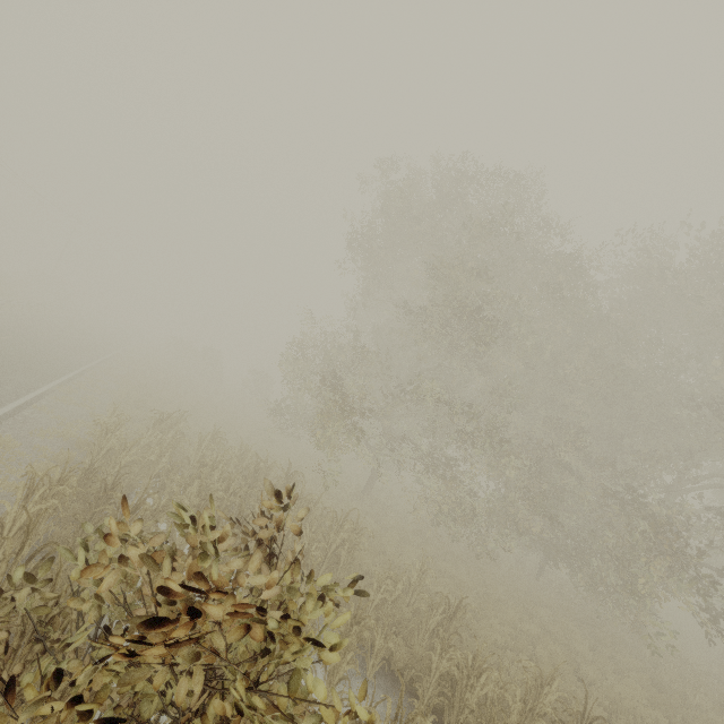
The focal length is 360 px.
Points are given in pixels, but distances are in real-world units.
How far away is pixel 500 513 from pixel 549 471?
9.37 feet

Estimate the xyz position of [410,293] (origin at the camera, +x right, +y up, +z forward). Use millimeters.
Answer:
(3092, 4402, 23281)

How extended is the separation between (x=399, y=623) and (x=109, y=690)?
27.9ft

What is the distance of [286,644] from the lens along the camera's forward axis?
2637mm

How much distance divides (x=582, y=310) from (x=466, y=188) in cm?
726

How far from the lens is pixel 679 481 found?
44.8ft

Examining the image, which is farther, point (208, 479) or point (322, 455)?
point (322, 455)

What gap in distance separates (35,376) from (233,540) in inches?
693

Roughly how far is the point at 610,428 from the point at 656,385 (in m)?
2.58

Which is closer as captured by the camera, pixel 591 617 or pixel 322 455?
pixel 591 617

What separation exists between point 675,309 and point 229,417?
78.1ft

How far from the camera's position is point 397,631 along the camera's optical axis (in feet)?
28.5

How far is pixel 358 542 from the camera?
10227 millimetres

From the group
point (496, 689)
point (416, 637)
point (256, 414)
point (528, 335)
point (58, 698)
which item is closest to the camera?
point (58, 698)

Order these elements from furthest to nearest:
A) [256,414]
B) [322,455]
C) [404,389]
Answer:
[256,414], [322,455], [404,389]

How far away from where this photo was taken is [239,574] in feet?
8.68

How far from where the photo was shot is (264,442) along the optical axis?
811 inches

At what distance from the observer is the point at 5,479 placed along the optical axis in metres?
7.90

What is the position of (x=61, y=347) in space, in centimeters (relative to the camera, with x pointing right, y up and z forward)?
(-1850, 87, 2230)

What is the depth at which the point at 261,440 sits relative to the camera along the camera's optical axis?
21.9 m

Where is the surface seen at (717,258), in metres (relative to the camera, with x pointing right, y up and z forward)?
(16.62, 4.83, 16.91)

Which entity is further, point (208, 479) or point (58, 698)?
point (208, 479)
